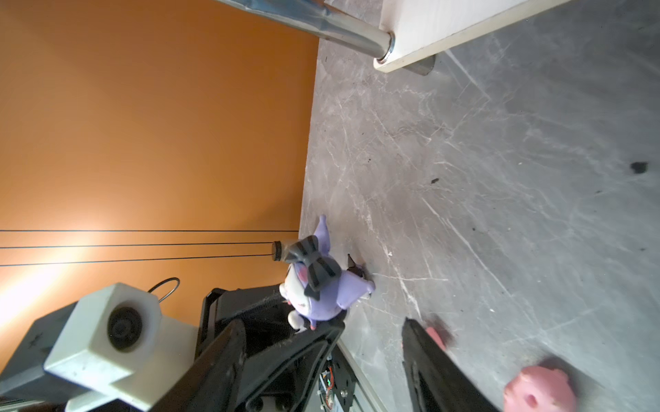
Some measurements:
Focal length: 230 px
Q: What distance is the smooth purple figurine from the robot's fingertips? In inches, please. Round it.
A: 1 inch away.
